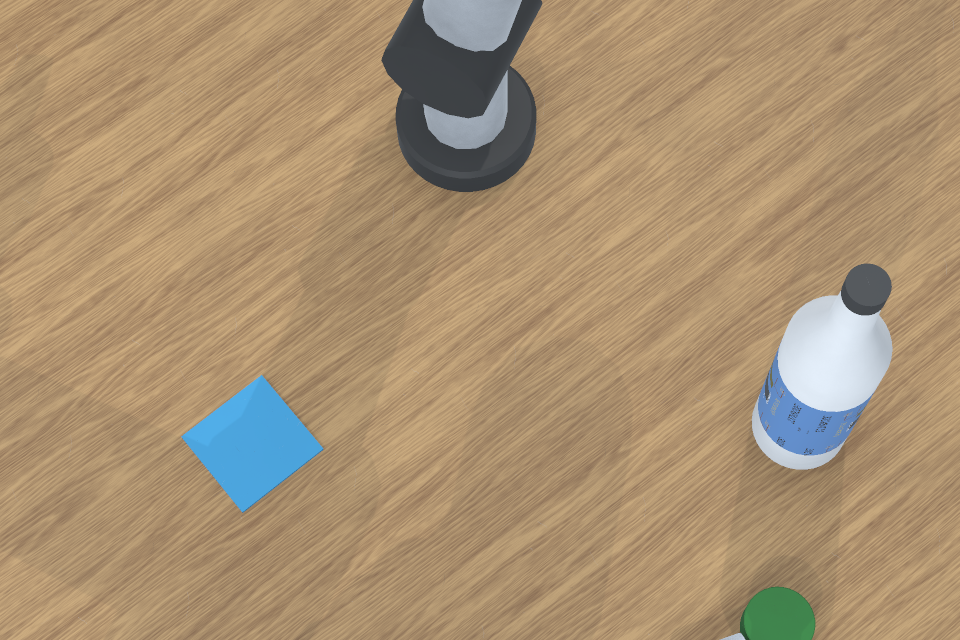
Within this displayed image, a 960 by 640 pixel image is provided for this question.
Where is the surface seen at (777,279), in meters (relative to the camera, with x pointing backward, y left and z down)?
(-1.517, -0.246, -0.033)

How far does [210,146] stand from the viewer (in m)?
1.567

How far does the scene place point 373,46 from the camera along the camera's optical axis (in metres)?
1.599

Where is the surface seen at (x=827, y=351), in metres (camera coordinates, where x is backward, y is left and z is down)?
(-1.260, -0.239, 0.022)

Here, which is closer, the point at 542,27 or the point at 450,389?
the point at 450,389

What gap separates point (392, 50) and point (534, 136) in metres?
0.210

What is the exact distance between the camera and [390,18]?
1.609 meters

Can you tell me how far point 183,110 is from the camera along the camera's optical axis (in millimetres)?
1580

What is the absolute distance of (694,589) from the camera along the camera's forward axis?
4.680 feet

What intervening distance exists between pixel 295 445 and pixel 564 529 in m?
0.225

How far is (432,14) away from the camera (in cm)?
134.6

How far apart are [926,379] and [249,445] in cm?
54.9

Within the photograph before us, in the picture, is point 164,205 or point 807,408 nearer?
point 807,408

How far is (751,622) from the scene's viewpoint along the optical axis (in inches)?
54.70

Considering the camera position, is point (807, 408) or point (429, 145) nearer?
point (807, 408)

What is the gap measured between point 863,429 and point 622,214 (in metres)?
0.267

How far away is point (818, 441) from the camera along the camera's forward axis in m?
1.387
